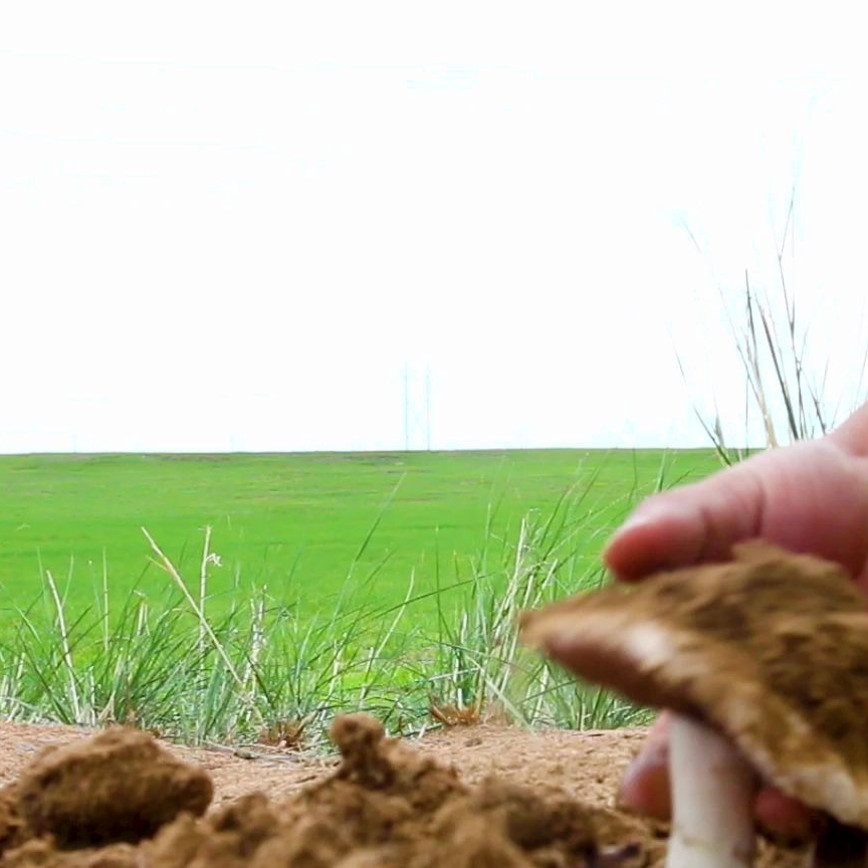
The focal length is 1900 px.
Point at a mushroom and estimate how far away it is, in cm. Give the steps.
Pixel: (744, 701)
Edges: (663, 574), (860, 833)
Apparent span = √((860 − 663)² + (833 − 574)²) = 325 px
Real span ≈ 8.9 cm
Distance from the camera = focal length × real span ÷ apparent span = 1900 × 8.9 ÷ 325 = 52.0 cm
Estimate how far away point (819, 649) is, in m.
0.52
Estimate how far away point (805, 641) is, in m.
0.52
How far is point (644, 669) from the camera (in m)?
0.51
